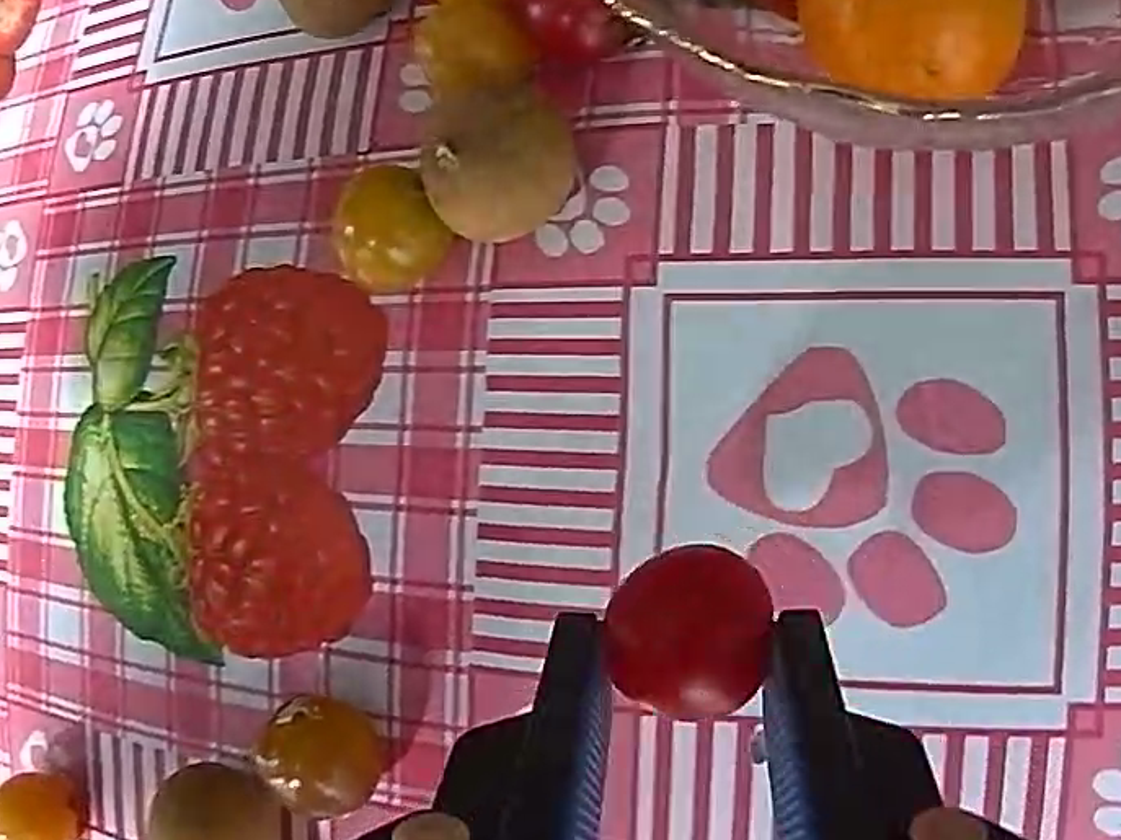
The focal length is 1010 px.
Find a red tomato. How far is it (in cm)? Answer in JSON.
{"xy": [686, 632], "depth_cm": 10.9}
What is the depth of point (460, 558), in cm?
16.6
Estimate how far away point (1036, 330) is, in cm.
14.9
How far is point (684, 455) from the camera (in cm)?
16.0
